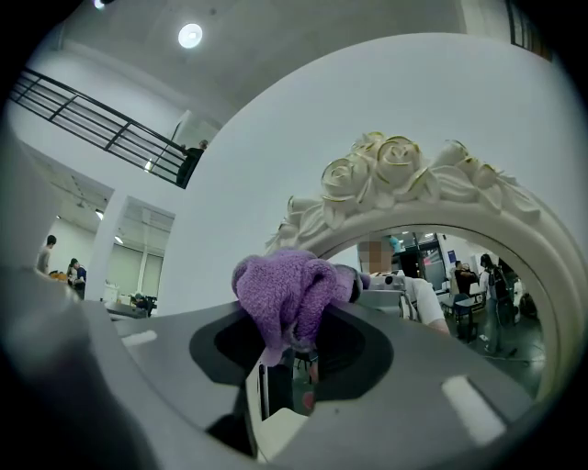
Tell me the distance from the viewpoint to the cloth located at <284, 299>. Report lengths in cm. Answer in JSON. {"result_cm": 6.9}
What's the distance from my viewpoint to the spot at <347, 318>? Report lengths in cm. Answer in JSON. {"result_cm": 6.1}
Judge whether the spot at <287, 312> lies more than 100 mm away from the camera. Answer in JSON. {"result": false}
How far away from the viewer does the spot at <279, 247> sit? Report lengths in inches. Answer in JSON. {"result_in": 6.5}
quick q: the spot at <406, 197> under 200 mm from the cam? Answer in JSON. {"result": true}
